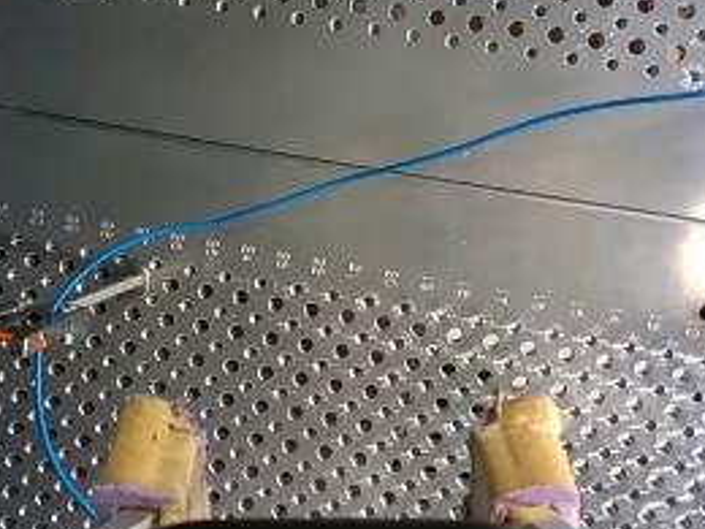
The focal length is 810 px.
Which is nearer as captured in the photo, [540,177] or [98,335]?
[540,177]

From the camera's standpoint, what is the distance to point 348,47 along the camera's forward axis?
42.9 centimetres

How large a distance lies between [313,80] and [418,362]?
0.161 metres

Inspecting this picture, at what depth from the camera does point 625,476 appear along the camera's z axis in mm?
446

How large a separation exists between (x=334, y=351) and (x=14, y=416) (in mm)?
192

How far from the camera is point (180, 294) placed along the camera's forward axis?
0.451 m

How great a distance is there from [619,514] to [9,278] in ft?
1.196

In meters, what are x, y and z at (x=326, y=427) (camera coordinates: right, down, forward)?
(-0.014, 0.092, 0.455)

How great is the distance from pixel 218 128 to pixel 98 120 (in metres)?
0.066

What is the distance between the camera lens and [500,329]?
0.441 meters

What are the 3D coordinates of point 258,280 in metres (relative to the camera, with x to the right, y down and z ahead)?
(-0.052, 0.009, 0.448)

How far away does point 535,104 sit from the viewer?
0.425 metres

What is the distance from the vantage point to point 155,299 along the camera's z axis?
17.97 inches

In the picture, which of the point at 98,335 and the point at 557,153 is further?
the point at 98,335

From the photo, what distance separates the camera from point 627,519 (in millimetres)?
448

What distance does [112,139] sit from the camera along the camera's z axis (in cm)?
44.3
